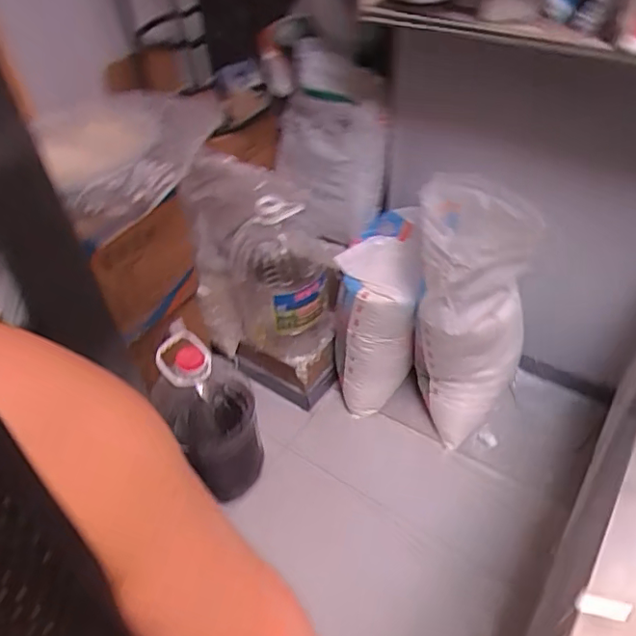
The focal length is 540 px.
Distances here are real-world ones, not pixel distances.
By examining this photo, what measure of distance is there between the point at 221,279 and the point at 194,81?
24.25 inches

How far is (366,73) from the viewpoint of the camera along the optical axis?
5.108 ft

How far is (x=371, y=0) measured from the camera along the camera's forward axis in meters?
1.257

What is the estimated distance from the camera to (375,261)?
1.603 metres

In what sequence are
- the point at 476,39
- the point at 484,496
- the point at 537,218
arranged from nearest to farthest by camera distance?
the point at 476,39 < the point at 537,218 < the point at 484,496

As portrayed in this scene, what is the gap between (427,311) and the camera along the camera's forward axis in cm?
141.6

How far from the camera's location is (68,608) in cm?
20.8

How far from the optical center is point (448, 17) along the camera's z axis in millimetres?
1185

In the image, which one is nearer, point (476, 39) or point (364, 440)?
point (476, 39)

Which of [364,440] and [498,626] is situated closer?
[498,626]

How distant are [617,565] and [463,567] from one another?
91.8 cm

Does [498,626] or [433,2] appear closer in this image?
[433,2]

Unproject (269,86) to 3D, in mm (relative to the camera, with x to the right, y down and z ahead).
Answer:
(-159, -757, 1775)

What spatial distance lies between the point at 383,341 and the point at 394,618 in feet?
2.467

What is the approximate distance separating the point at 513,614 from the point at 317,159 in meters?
1.348

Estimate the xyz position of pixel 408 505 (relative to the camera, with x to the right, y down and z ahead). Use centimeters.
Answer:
(26.6, 55.3, 160.2)

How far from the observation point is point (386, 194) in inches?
68.12

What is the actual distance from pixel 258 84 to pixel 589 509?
1.550 m

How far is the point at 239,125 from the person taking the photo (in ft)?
5.717

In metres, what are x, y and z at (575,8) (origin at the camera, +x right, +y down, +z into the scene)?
(0.481, -0.578, 1.013)

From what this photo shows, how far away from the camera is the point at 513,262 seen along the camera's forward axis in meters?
1.256

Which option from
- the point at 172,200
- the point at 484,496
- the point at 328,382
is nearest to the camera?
the point at 172,200

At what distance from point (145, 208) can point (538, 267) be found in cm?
87.6
